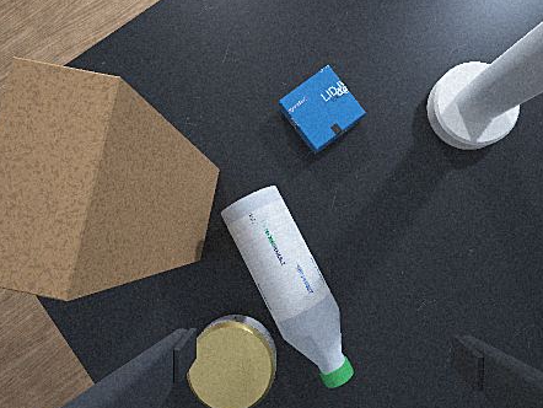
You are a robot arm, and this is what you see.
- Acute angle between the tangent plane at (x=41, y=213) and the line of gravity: 90 deg
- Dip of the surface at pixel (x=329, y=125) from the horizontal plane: 0 deg
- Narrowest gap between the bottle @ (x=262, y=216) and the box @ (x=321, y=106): 5.7 cm
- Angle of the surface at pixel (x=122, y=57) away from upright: 90 deg
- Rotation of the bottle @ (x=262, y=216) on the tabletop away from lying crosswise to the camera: 63 deg
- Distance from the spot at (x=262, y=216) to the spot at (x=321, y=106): 13.5 cm
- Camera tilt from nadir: 6 deg
